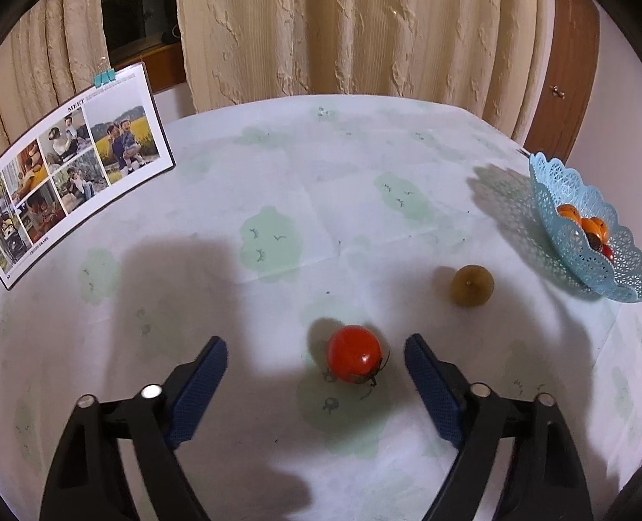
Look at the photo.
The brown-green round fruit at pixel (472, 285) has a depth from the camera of 0.133 metres.
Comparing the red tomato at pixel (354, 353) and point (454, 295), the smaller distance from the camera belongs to the red tomato at pixel (354, 353).
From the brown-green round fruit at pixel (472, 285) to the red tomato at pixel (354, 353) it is 0.084 metres.
